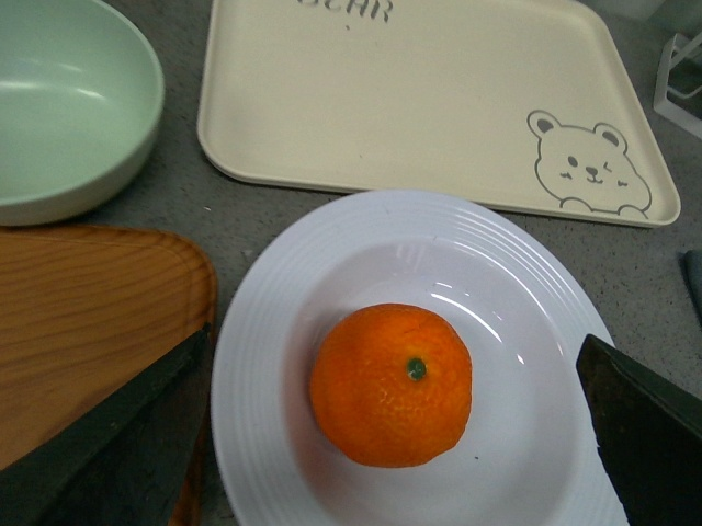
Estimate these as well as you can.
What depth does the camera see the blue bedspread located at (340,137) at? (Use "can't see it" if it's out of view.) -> can't see it
Find the mint-green bowl. Give the pixel, then the depth in centimetres. (Use "can't see it" if it's out of view.) -> (65,109), 25.1 centimetres
What distance separates the spot at (561,220) from the plate located at (517,319)? (Use "can't see it" if it's out of view.) -> roughly 12.2 centimetres
